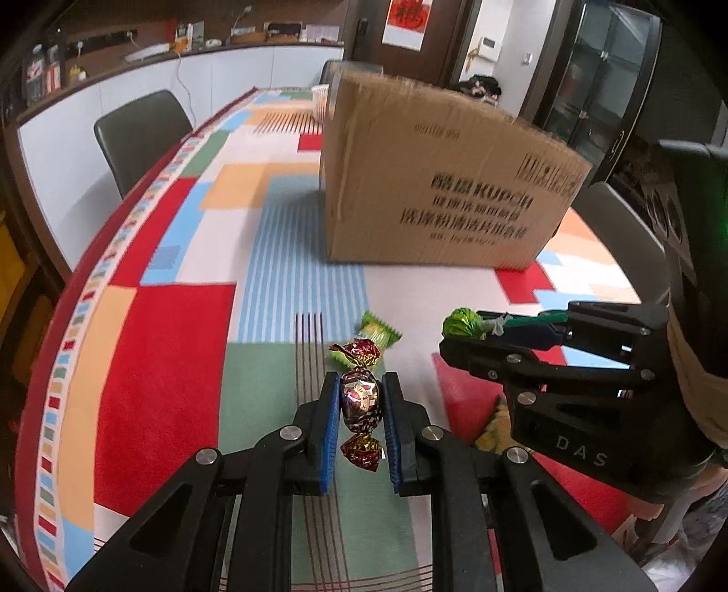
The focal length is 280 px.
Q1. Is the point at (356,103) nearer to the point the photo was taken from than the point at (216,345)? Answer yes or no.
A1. Yes

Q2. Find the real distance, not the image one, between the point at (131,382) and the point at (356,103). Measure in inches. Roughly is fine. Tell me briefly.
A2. Close to 9 inches.

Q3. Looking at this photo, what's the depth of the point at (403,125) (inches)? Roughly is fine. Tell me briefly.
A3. Roughly 6 inches from the viewpoint.

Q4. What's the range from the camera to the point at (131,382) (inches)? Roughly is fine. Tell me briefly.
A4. I'd say 6 inches.

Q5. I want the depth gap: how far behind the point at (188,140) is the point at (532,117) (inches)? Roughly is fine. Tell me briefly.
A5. 37 inches.

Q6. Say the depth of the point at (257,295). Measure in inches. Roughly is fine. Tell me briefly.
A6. Maybe 8 inches.

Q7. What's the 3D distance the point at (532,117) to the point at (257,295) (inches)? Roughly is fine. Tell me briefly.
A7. About 84 inches apart.

